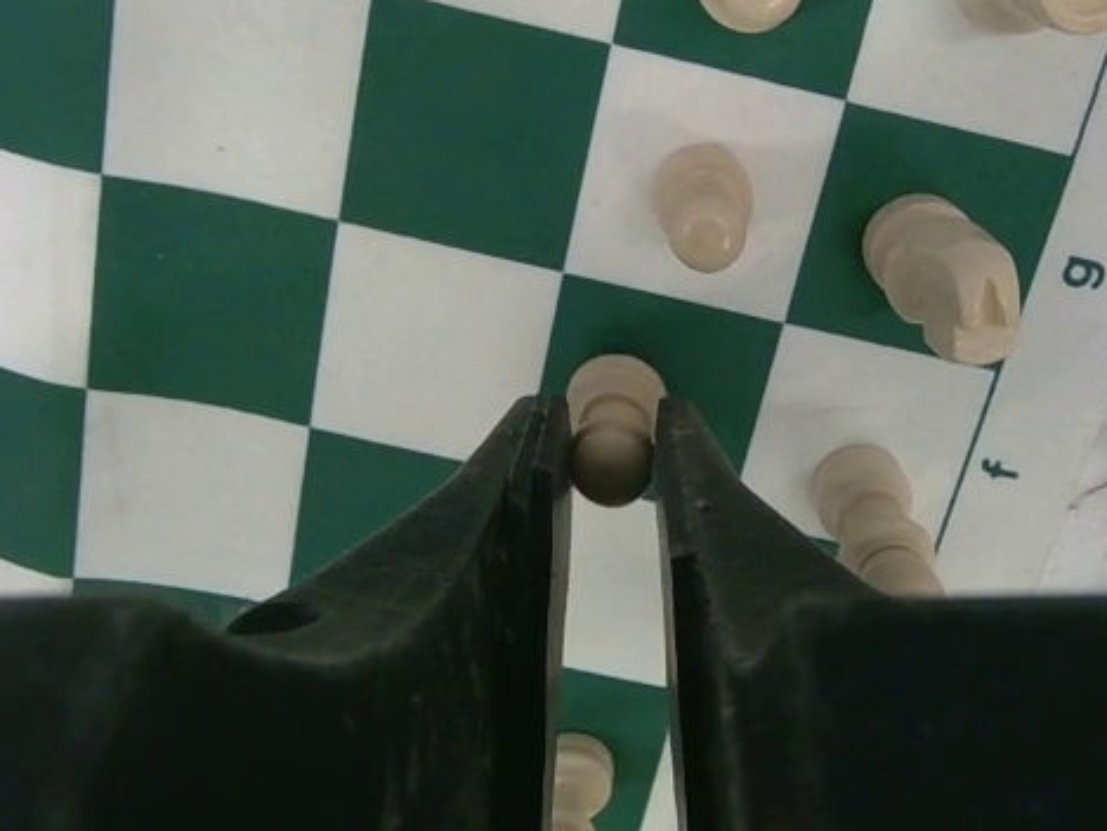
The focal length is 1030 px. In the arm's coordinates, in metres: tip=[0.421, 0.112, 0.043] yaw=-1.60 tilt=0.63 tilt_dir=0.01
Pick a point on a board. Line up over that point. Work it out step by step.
Board: pixel (187, 50)
Where the gripper would land: (611, 421)
Gap right in the picture ≈ -0.066 m
Gap up in the picture ≈ 0.053 m
Picture right, in the arm's axes = (cos(yaw), sin(yaw)) = (cos(-1.60), sin(-1.60)) = (-0.029, -1.000)
Picture up, in the arm's axes = (-sin(yaw), cos(yaw)) = (1.000, -0.029)
Move = gap right · picture right + gap up · picture up = -0.066 · (-0.029, -1.000) + 0.053 · (1.000, -0.029) = (0.055, 0.064) m
Target = tip + move = (0.421, 0.112) + (0.055, 0.064) = (0.476, 0.176) m
Distance to move = √(0.055² + 0.064²) = 0.084 m
Lined up already (within 0.02 m)? 0.084 ≥ 0.02, so no
